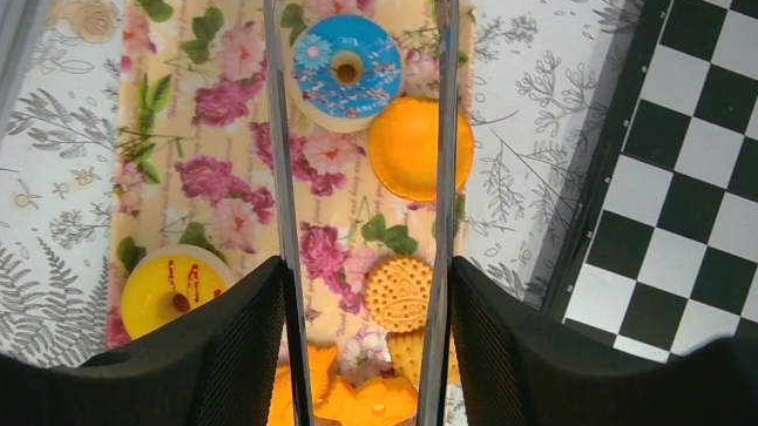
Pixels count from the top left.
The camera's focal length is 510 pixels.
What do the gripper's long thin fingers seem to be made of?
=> They seem to be made of shiny grey metal.
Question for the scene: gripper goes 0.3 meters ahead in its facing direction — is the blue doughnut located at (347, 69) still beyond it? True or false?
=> false
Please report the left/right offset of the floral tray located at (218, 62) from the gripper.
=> left: 0.097 meters
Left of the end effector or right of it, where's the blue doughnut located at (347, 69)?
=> left
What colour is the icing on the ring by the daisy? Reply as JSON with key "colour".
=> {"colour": "blue"}
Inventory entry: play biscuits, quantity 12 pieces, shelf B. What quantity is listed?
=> 12 pieces
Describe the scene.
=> A gripper is held above a floral-patterned surface with toy-like doughnuts, biscuits and other orange and yellow snack shapes on it. The surface around it is white with grey plant drawings. A black-and-white checkerboard lies to the right.
